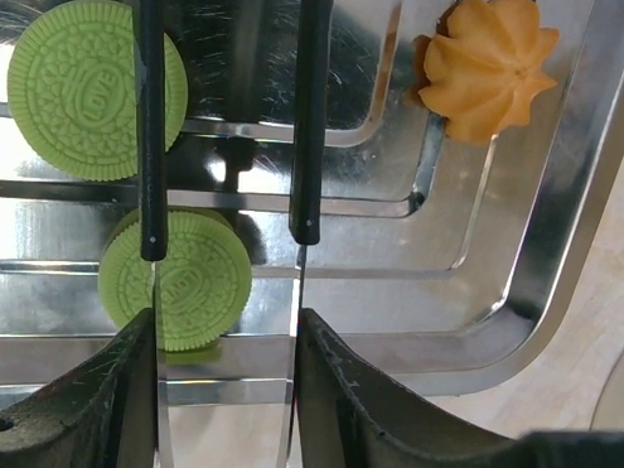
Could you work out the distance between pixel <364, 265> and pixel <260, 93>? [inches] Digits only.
3
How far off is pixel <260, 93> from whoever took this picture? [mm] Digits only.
154
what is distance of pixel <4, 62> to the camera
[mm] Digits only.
129
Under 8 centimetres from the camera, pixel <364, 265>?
No.
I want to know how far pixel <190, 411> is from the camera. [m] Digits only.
0.18
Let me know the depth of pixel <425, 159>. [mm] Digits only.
180
